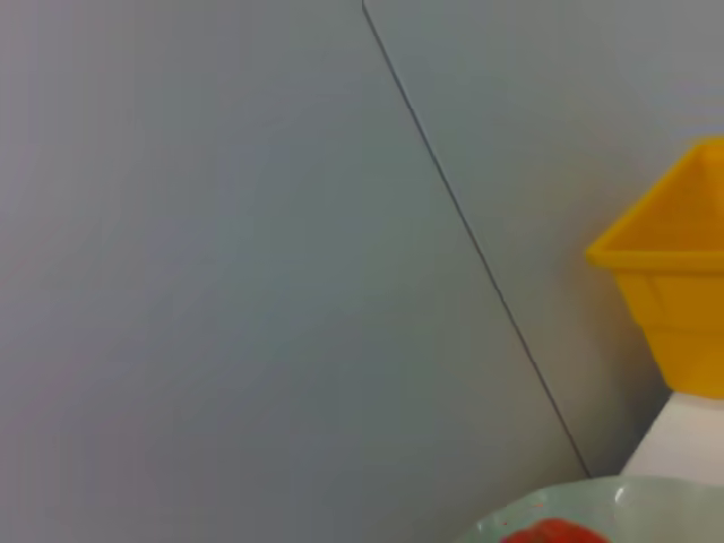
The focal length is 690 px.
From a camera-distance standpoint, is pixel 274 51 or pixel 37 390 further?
pixel 274 51

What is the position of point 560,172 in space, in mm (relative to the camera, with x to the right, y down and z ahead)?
(134, -66, 447)

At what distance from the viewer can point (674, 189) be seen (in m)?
0.450

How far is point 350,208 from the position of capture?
34.4 centimetres

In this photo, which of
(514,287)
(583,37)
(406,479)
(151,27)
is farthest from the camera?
(583,37)

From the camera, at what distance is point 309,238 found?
329mm

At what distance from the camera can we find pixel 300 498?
1.060 ft

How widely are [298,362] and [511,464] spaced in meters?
0.166

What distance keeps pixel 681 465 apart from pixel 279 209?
278 mm

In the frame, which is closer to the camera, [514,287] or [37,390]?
[37,390]

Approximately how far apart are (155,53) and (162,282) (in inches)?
3.70

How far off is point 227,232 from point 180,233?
0.072 ft

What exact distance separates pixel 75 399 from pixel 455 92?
0.256m

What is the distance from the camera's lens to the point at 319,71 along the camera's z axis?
1.097ft

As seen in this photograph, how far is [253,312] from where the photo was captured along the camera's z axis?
310 millimetres

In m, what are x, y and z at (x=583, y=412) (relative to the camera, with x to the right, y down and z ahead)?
(0.151, 0.091, 0.455)

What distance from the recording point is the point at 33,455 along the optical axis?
10.02 inches

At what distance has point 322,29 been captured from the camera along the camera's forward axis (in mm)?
336

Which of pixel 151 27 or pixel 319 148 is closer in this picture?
pixel 151 27

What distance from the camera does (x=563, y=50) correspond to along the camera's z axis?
1.480 feet

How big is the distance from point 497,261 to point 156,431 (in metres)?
0.220

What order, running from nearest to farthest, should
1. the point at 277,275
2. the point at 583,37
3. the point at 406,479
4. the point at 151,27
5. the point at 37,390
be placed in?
the point at 37,390, the point at 151,27, the point at 277,275, the point at 406,479, the point at 583,37

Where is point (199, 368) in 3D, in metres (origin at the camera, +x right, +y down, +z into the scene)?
(-0.065, 0.040, 0.294)
